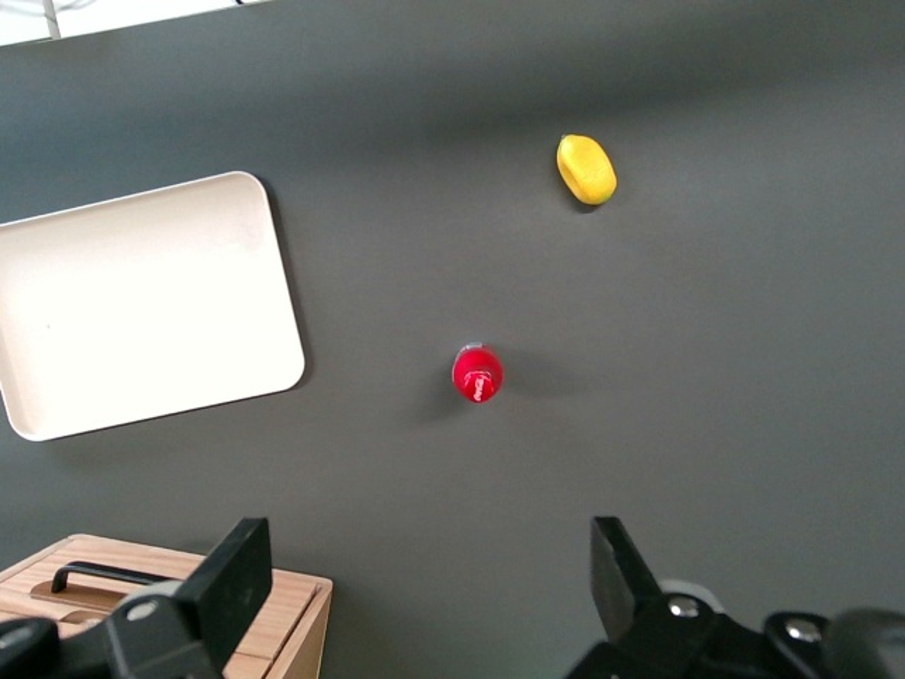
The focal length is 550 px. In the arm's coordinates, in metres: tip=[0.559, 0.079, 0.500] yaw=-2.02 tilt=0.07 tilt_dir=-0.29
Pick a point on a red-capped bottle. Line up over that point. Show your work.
Red-capped bottle: at (475, 368)
Where the gripper would land: (455, 374)
Offset right in the picture ≈ 0.019 m
Offset up in the picture ≈ 0.008 m
Picture right, in the arm's axes = (cos(yaw), sin(yaw)) = (cos(-2.02), sin(-2.02)) = (-0.434, -0.901)
Picture up, in the arm's axes = (-sin(yaw), cos(yaw)) = (0.901, -0.434)
Move = offset right × picture right + offset up × picture up = 0.019 × (-0.434, -0.901) + 0.008 × (0.901, -0.434) = (-0.001, -0.021) m
New position = tip + move = (0.559, 0.079) + (-0.001, -0.021) = (0.558, 0.058) m
Length of the move = √((-0.001)² + (-0.021)²) = 0.021 m
Lined up before moving (within 0.02 m)? 0.021 ≥ 0.02, so no
